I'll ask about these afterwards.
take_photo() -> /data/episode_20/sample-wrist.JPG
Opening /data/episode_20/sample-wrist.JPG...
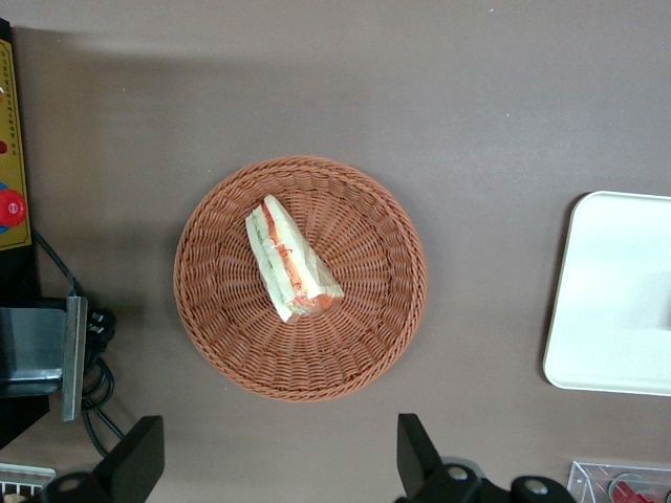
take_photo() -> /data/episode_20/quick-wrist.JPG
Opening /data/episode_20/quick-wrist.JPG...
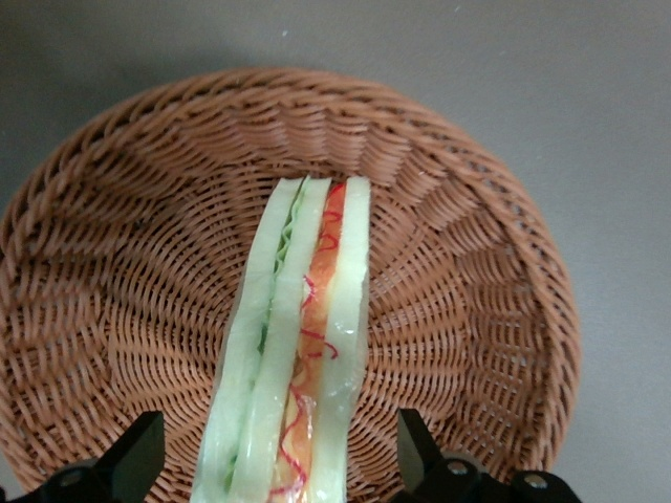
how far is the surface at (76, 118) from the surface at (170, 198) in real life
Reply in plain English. approx 69 millimetres
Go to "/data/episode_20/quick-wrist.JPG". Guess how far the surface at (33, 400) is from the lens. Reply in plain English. It's roughly 210 millimetres from the lens.
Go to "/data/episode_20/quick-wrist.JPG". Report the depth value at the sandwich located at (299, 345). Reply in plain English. Close to 149 millimetres.
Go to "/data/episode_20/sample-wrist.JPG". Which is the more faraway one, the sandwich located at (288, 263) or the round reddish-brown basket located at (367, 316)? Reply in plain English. The farther one is the round reddish-brown basket.
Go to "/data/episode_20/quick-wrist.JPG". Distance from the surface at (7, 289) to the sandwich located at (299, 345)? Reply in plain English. That's roughly 144 millimetres.
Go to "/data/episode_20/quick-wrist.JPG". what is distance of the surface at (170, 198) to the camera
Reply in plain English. Around 220 millimetres.
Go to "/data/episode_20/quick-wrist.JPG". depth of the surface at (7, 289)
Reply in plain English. Roughly 186 millimetres from the viewpoint.
